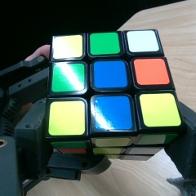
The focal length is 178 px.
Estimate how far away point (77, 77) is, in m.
0.082
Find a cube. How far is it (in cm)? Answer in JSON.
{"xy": [111, 89], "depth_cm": 7.8}
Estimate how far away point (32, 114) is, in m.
0.078
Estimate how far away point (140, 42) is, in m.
0.087
